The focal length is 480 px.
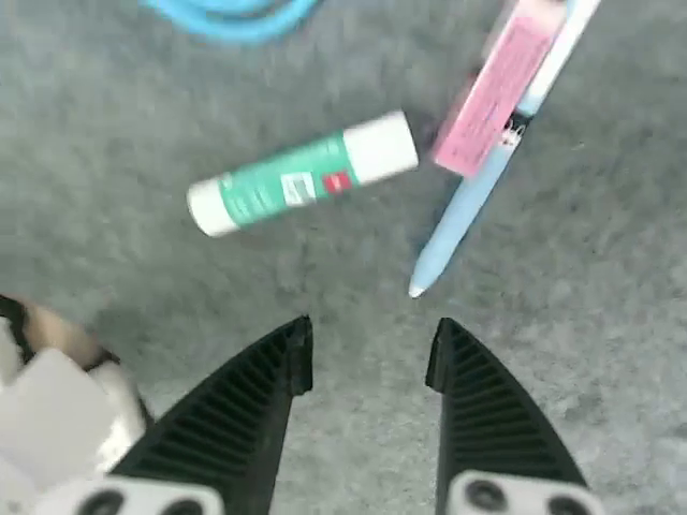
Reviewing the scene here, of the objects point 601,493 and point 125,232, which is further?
point 601,493

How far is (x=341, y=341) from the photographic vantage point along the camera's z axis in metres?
0.216

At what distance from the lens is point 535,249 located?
0.650ft

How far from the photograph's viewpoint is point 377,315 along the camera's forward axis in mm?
211

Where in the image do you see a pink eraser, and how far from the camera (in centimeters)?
[501,86], 16.0 centimeters

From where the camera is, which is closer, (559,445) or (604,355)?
(559,445)

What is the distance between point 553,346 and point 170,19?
0.200 m

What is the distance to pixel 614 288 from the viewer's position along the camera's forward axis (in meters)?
0.205

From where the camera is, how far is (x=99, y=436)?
0.193 meters

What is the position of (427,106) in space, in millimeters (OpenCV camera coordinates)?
(27, -55, 175)

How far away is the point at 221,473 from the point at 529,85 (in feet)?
0.476

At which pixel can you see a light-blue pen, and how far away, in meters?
(472, 200), 0.181 meters

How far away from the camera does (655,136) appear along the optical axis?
0.180m

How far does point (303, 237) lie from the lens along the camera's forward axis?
0.195 meters

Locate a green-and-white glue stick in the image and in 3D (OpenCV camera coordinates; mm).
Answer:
(304,174), at (-17, -29, 166)

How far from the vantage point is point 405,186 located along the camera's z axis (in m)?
0.187

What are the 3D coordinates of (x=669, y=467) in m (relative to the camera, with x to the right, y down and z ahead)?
(0.162, 0.107, 0.248)

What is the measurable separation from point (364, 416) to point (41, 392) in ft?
0.446

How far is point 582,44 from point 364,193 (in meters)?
0.091

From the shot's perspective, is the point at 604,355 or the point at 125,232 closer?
the point at 125,232
